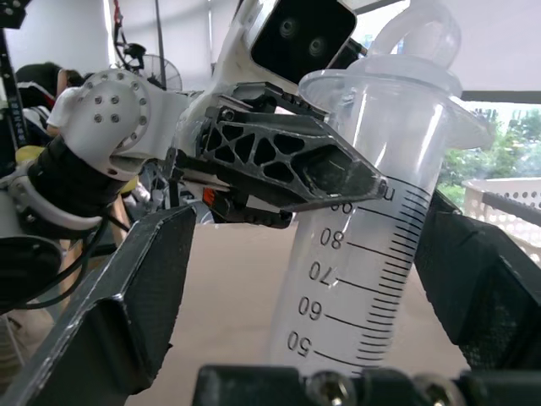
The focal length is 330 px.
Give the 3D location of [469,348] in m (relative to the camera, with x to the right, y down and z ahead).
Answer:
(0.045, 0.032, 0.074)

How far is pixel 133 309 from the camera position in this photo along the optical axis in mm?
62

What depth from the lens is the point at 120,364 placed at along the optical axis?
6.3cm

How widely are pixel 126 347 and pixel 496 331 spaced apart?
0.073 metres

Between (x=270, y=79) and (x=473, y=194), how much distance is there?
1.119 feet

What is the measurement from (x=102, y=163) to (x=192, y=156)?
115 millimetres

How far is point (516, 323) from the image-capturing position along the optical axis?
6.2cm

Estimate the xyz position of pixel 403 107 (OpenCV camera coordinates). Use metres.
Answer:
(0.038, -0.027, 0.094)

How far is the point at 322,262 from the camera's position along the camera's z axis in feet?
0.319

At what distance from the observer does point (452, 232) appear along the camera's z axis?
8.0cm

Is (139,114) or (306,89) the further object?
(139,114)

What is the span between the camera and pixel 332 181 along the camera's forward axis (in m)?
0.094

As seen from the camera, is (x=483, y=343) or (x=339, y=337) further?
(x=339, y=337)

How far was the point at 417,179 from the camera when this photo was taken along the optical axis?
93 millimetres

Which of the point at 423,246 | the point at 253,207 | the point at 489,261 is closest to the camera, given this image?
the point at 489,261

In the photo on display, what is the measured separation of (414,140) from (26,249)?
26.5 cm

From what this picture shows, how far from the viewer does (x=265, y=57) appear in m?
0.149

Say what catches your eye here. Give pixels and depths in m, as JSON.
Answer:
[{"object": "graduated barrel", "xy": [371, 254], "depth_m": 0.093}]
